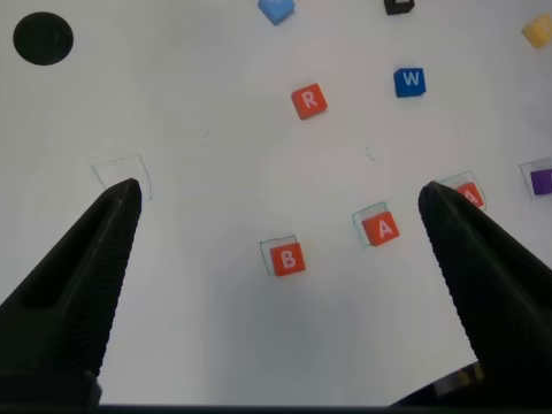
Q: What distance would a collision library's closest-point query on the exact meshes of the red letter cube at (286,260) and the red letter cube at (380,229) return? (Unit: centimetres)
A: 8 centimeters
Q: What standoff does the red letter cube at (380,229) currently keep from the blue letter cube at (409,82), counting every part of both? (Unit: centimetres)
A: 14 centimeters
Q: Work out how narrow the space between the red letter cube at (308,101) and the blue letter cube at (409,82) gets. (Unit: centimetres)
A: 9 centimeters
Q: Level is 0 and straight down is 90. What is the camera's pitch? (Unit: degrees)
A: 76°
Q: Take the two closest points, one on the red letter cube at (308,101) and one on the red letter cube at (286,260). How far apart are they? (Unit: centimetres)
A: 14 centimeters
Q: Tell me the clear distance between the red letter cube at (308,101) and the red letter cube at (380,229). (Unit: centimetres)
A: 13 centimeters
